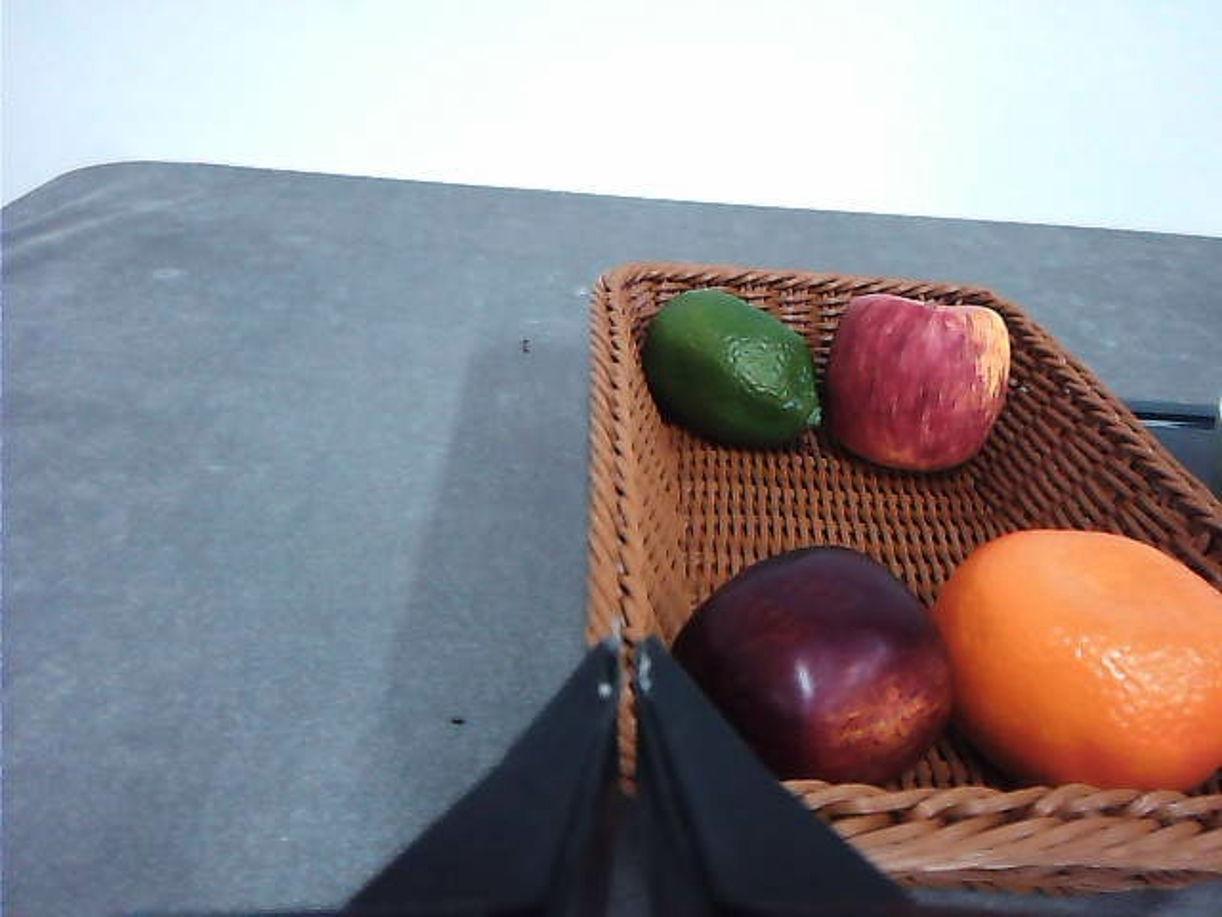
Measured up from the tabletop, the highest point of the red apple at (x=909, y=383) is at 8.2 cm.
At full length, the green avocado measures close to 8.0 cm.
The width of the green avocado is 5.7 cm.
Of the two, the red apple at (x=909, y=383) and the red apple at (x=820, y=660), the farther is the red apple at (x=909, y=383).
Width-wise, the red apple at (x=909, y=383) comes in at 6.8 cm.
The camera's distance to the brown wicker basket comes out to 32.2 cm.
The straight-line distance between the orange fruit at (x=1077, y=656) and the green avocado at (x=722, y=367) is 17.7 cm.
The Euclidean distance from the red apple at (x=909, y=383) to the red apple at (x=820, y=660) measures 16.6 cm.
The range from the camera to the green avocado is 34.7 cm.
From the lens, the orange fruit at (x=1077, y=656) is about 20.6 cm away.
